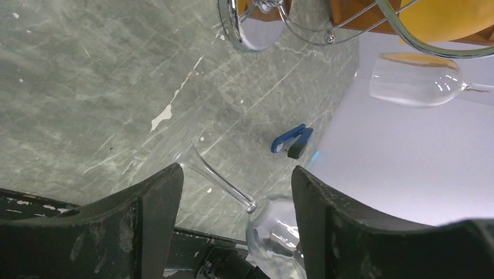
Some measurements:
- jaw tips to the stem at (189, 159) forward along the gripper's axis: 125 mm
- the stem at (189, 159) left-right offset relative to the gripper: 76 mm left
